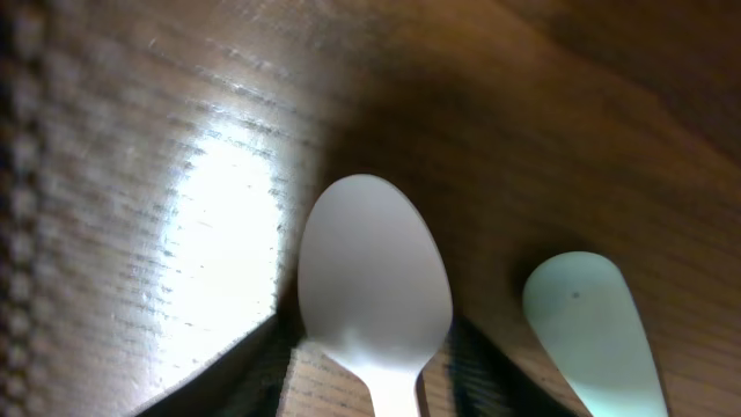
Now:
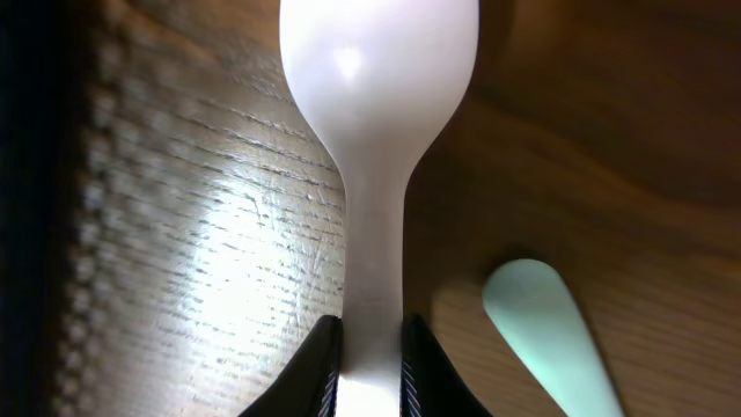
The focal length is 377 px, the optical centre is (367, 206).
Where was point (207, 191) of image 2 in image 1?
[176, 152]
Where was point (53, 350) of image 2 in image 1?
out of view
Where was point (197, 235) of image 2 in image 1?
[163, 208]
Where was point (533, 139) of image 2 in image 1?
[606, 95]
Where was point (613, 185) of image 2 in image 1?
[702, 160]
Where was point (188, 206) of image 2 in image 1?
[150, 171]
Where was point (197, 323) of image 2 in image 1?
[166, 317]
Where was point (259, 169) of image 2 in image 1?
[243, 124]
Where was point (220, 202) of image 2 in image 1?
[192, 166]
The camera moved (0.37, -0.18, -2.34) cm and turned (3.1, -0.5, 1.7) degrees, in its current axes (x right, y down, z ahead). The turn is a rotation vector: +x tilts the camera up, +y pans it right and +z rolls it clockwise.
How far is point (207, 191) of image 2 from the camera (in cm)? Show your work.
Same point in image 1: (176, 152)
Lens distortion: small
With the camera's turn undone = (176, 152) rotated by (-3.1, 0.5, -1.7) degrees = (180, 178)
Disparity in x = 180 − 207 = -27 px
Pixels from centre = 180 − 367 = -187 px
Depth = (focal length × move right − pixels from centre × move ahead) ÷ disparity = (377 × 0.37 − (-187) × (-2.34)) ÷ (-27) = (139.49 − 437.58) ÷ (-27) = -298.09 ÷ (-27) = 11.0 cm
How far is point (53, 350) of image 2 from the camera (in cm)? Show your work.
Same point in image 1: out of view, so can't triangulate
Depth ≈ 12.2 cm
